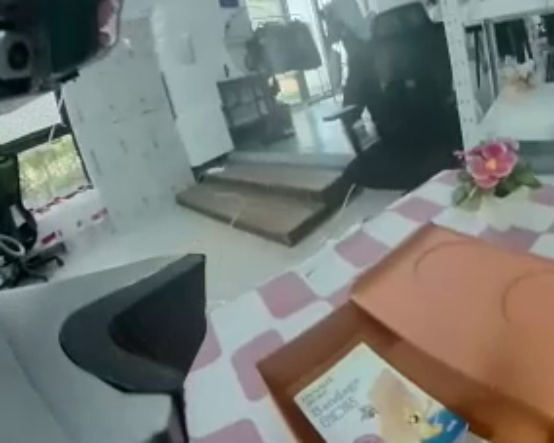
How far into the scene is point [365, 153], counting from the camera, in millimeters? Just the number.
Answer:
1405
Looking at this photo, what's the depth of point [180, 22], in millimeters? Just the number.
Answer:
2948
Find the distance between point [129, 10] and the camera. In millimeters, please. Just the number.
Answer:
2694
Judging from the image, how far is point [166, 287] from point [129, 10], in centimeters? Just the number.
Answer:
369.7
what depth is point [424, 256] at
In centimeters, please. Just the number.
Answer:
32.2
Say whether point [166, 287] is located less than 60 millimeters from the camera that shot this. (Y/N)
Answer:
N
